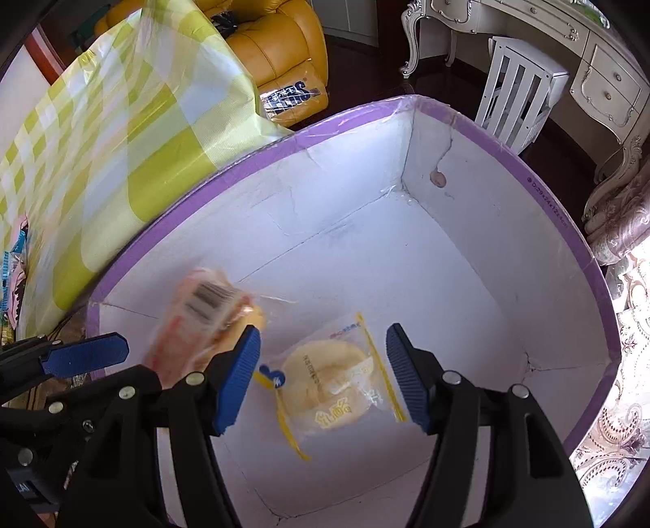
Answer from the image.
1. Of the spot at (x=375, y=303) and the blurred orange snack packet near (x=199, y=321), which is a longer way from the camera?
the spot at (x=375, y=303)
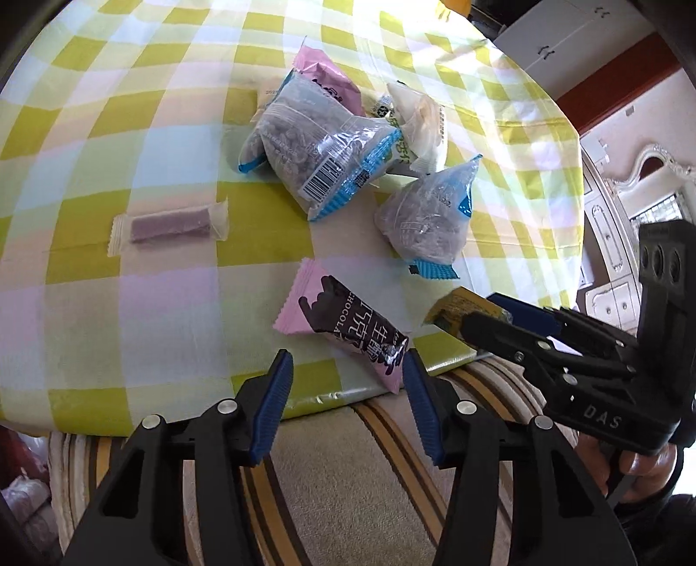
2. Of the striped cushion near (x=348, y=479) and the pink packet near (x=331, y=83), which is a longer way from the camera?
the pink packet
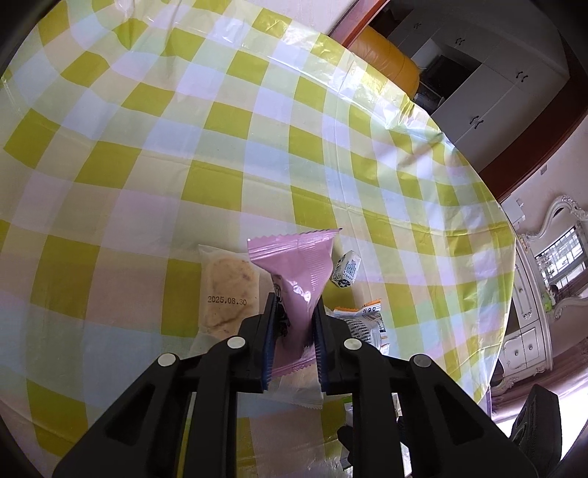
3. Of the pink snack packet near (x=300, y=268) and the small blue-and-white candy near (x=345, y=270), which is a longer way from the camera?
the small blue-and-white candy
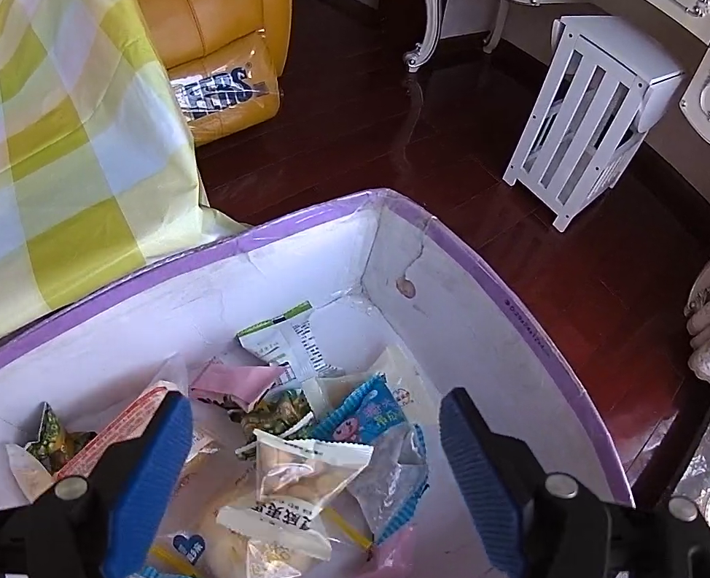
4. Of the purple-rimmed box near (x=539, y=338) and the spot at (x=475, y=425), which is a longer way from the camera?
the purple-rimmed box near (x=539, y=338)
